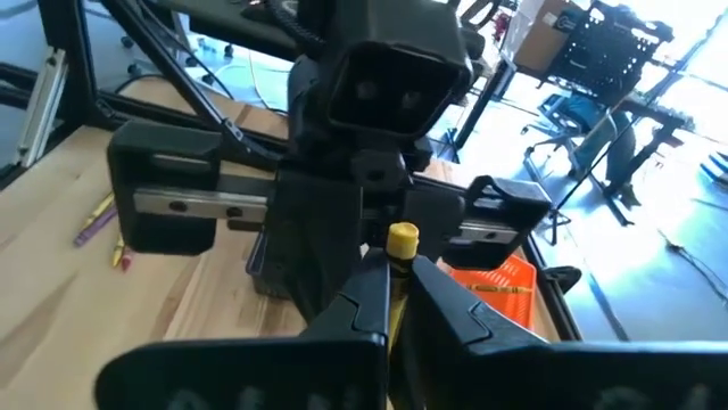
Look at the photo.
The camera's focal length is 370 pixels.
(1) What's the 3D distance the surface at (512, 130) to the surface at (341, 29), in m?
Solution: 3.613
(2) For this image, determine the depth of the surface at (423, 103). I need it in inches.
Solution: 5.8
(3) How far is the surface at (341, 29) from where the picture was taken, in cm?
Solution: 13.1
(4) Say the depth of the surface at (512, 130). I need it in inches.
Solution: 135.2
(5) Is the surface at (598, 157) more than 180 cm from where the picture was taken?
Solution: yes
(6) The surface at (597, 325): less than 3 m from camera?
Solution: yes
